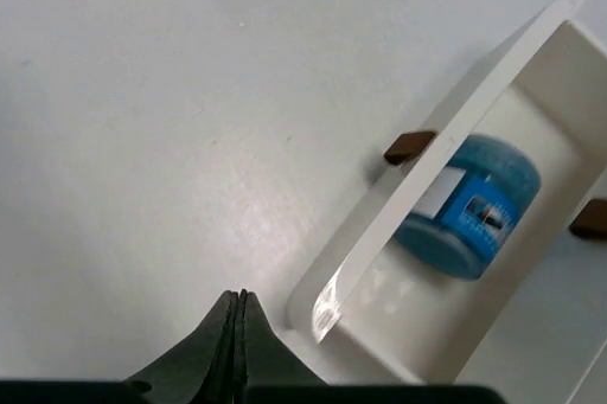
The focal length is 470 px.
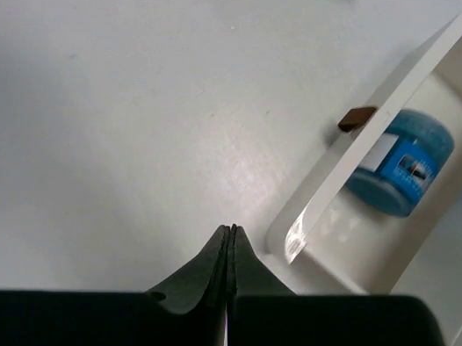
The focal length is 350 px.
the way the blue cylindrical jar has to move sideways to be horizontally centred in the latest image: left.
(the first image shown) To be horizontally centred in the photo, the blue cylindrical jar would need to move left.
